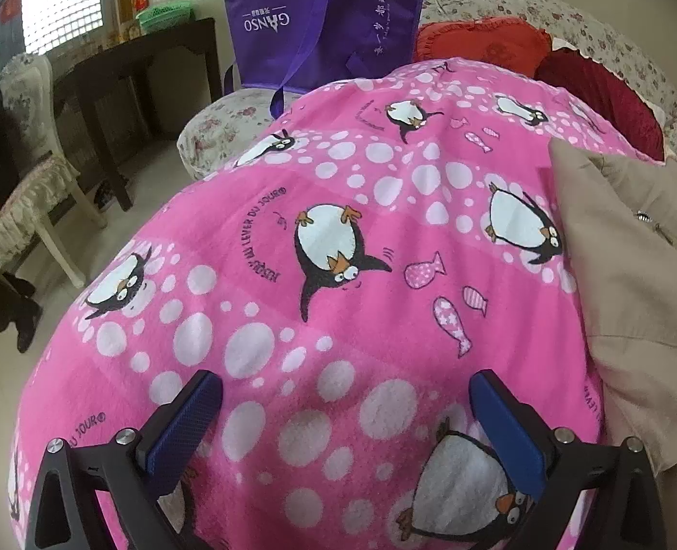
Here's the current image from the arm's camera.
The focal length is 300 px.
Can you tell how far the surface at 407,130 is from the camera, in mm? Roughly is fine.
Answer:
193
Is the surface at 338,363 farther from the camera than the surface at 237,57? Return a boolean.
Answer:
False
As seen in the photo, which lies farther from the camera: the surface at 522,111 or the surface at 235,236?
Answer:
surface at 522,111
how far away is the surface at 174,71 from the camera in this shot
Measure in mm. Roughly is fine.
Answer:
1358
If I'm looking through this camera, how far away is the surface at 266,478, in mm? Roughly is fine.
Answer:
78
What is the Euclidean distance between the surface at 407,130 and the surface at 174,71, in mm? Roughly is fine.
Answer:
2016
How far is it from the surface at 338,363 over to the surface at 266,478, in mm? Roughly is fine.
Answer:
49
